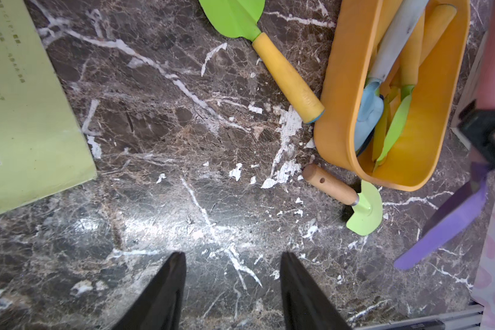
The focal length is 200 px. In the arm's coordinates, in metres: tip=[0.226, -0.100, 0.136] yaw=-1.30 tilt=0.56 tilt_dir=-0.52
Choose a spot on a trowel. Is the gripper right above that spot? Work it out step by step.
Trowel: pixel (330, 187)
Spot straight below the gripper: (183, 191)
Error right in the picture ≈ 0.177 m
Error up in the picture ≈ -0.009 m
Picture right, in the arm's axes = (cos(yaw), sin(yaw)) = (cos(-1.30), sin(-1.30)) = (0.267, -0.964)
Picture up, in the arm's axes = (-sin(yaw), cos(yaw)) = (0.964, 0.267)
Move = error right * picture right + error up * picture up = 0.177 * (0.267, -0.964) + (-0.009) * (0.964, 0.267) = (0.039, -0.173) m
New position = tip + move = (0.226, -0.100) + (0.039, -0.173) = (0.265, -0.273) m
Length of the move = sqrt(0.039^2 + (-0.173)^2) = 0.177 m
Lined up (within 0.02 m)? 0.177 >= 0.02, so no
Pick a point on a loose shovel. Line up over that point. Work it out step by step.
Loose shovel: pixel (250, 30)
Spot straight below the gripper: (183, 191)
Error right in the picture ≈ 0.071 m
Error up in the picture ≈ 0.155 m
Picture right, in the arm's axes = (cos(yaw), sin(yaw)) = (cos(-1.30), sin(-1.30)) = (0.267, -0.964)
Picture up, in the arm's axes = (-sin(yaw), cos(yaw)) = (0.964, 0.267)
Move = error right * picture right + error up * picture up = 0.071 * (0.267, -0.964) + 0.155 * (0.964, 0.267) = (0.168, -0.027) m
New position = tip + move = (0.226, -0.100) + (0.168, -0.027) = (0.394, -0.127) m
Length of the move = sqrt(0.168^2 + (-0.027)^2) = 0.170 m
Lined up before the move (within 0.02 m)? 0.170 >= 0.02, so no
